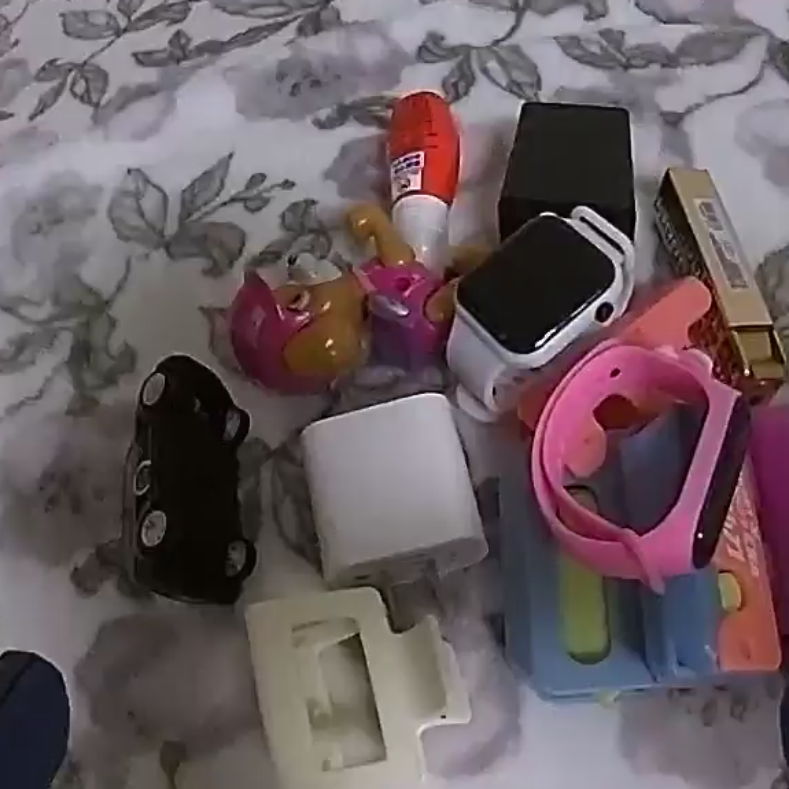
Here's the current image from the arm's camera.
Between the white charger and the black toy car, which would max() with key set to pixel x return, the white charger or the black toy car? the white charger
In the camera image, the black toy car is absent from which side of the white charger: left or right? right
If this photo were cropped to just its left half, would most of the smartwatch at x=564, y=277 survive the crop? no
